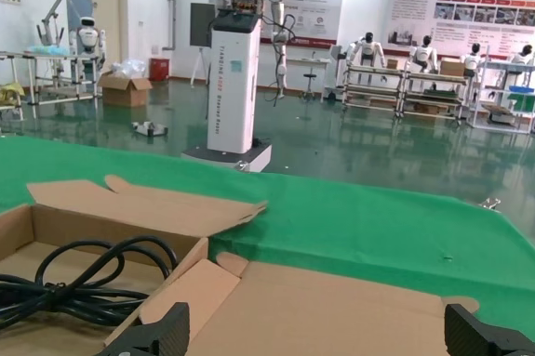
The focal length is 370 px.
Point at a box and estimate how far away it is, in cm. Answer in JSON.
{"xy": [121, 91], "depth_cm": 523.2}
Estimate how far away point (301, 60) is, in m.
6.77
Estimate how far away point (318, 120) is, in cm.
531.1
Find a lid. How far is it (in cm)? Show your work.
Position in the image: (191, 217)
Opposite edges: (31, 192), (244, 222)
Span in the image = √((244 - 31)² + (222 - 192)²) = 215 px
True span ≈ 31.0 cm
Depth = focal length · true span / span in the image = 370 · 31.0 / 215 = 53.3 cm
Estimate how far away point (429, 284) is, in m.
0.47
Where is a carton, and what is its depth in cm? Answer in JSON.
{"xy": [267, 321], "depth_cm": 35.6}
